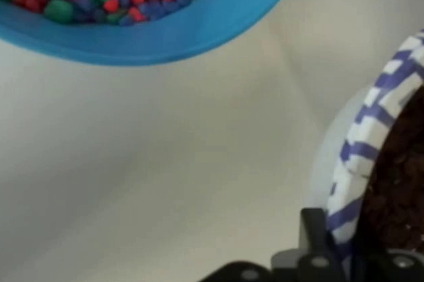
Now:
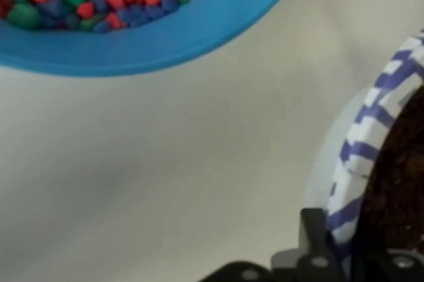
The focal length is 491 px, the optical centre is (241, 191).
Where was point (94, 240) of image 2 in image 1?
[107, 223]
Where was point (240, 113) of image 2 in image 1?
[235, 99]
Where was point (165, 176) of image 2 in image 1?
[169, 160]
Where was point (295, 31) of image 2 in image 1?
[281, 22]
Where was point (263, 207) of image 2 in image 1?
[256, 187]
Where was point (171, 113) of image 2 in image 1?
[173, 100]
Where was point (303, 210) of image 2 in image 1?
on the gripper
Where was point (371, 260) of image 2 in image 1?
on the gripper
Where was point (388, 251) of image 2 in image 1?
on the gripper
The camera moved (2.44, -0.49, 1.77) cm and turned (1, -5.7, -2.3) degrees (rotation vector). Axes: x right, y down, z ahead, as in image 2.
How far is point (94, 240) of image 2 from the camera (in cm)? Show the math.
In image 1: (107, 223)
Lens distortion: small
Corrected for the turn = (107, 223) rotated by (-1, 5.7, 2.3) degrees = (157, 227)
Shift in x = 157 - 94 = 63 px
Pixels from centre = 157 - 241 = -84 px
Depth = (focal length * move right - pixels from centre * move ahead) / shift = (491 * 2.44 - (-84) * 1.77) / 63 = (1198.04 - (-148.68)) / 63 = 1346.72 / 63 = 21.4 cm
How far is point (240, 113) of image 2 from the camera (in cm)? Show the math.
In image 1: (235, 99)
Lens distortion: small
Corrected for the turn = (235, 99) rotated by (-1, 5.7, 2.3) degrees = (287, 108)
Shift in x = 287 - 240 = 47 px
Pixels from centre = 287 - 241 = 46 px
Depth = (focal length * move right - pixels from centre * move ahead) / shift = (491 * 2.44 - 46 * 1.77) / 47 = (1198.04 - 81.42) / 47 = 1116.62 / 47 = 23.8 cm
